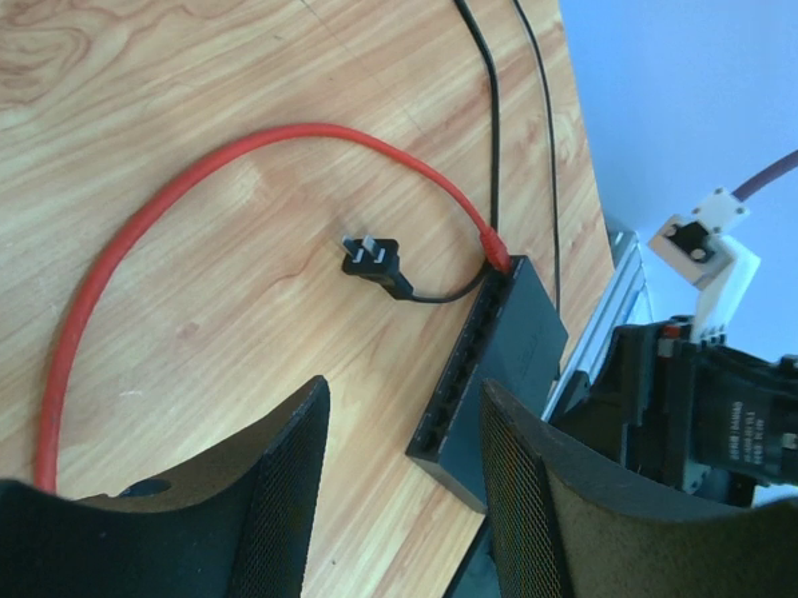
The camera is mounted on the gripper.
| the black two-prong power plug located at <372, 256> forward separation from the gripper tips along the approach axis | 0.112 m |
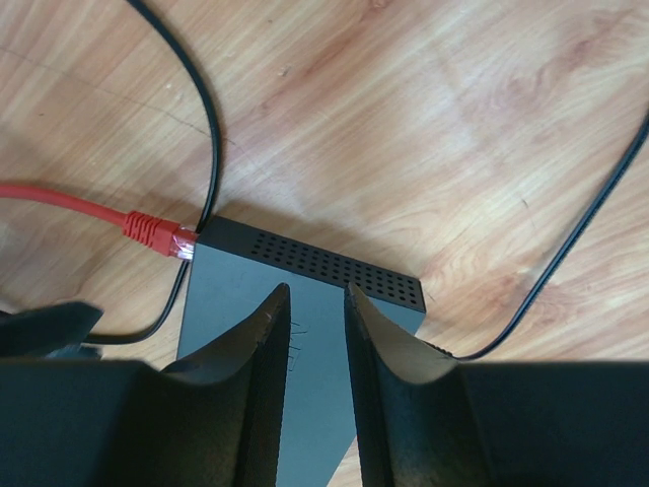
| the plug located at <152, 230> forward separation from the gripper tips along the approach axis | 0.030 m |
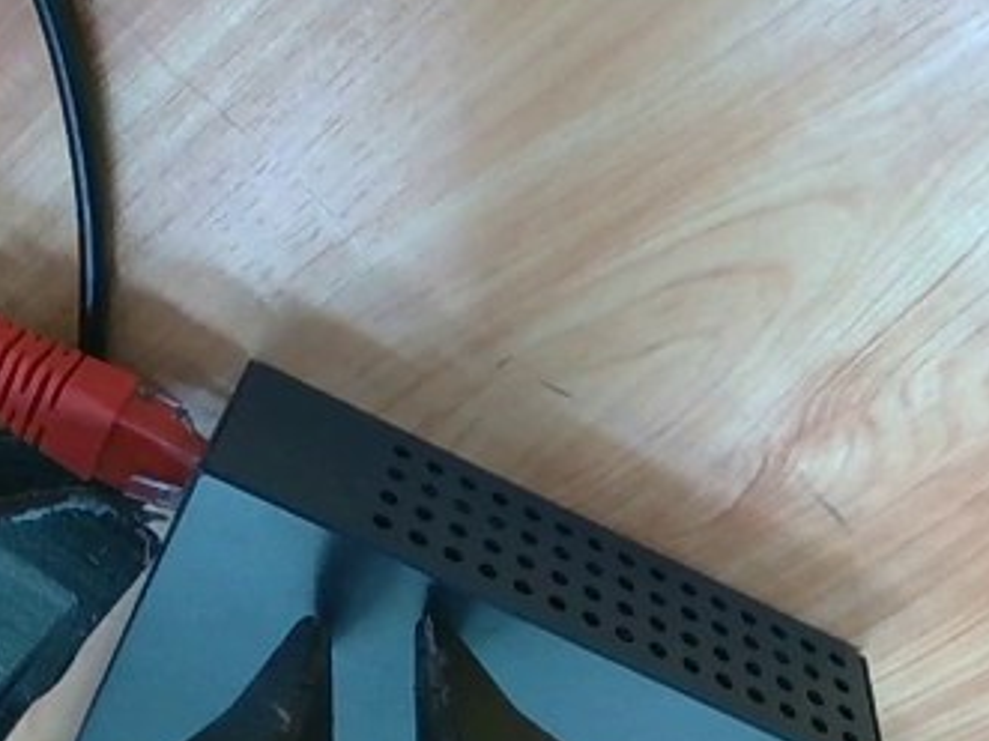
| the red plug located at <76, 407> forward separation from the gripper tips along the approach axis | 0.024 m |
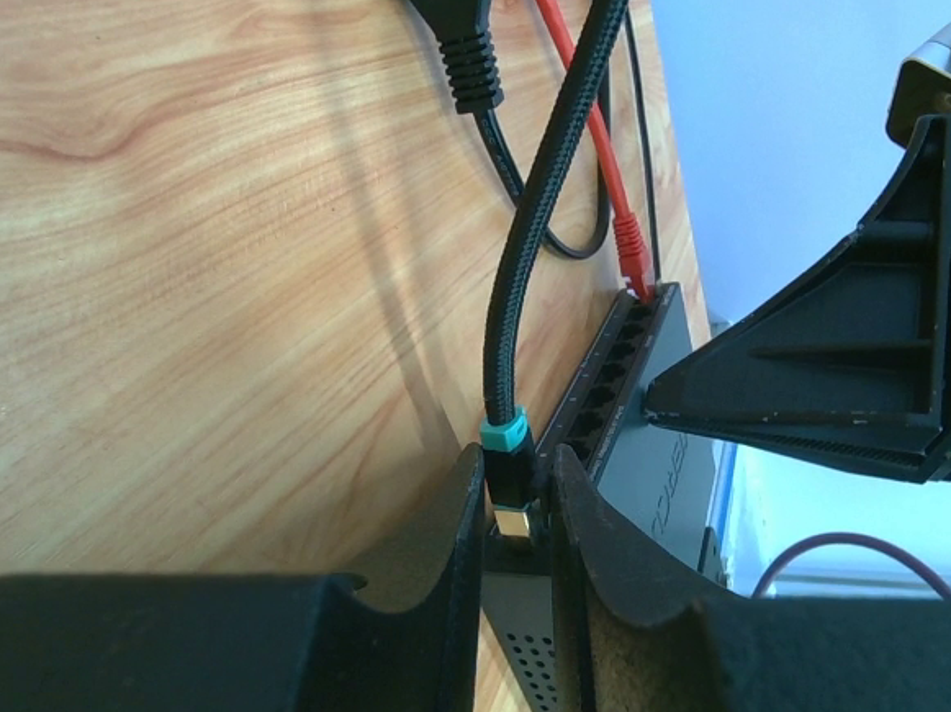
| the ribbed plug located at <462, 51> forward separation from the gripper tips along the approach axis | 0.073 m |
